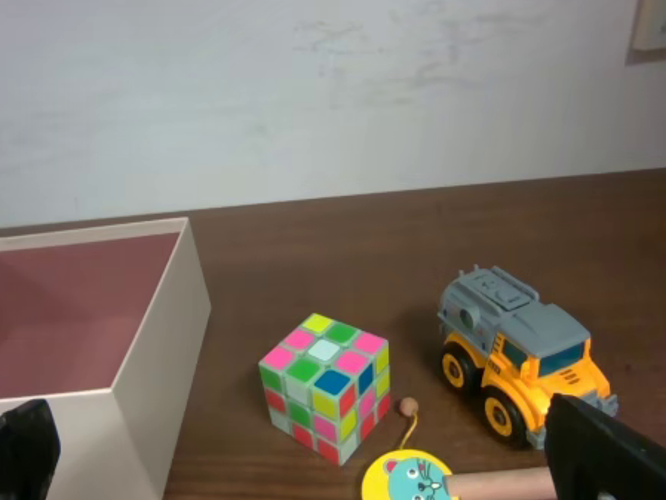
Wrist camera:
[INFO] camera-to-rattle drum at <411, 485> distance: 0.26 m
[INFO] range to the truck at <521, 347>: 0.27 m
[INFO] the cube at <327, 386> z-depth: 0.26 m
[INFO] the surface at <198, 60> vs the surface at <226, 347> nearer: the surface at <226, 347>
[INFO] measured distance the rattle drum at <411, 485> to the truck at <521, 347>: 0.09 m
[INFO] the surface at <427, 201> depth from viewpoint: 0.59 m
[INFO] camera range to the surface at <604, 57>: 0.55 m
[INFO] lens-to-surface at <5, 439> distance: 0.07 m
